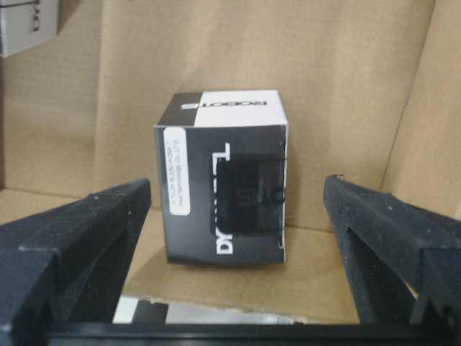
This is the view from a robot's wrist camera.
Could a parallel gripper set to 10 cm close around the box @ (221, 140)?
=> yes
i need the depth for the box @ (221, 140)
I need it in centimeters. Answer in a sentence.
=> From the lens, the box @ (221, 140) is about 16.4 cm away.
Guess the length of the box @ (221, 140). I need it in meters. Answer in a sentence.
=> At full length, the box @ (221, 140) measures close to 0.074 m.
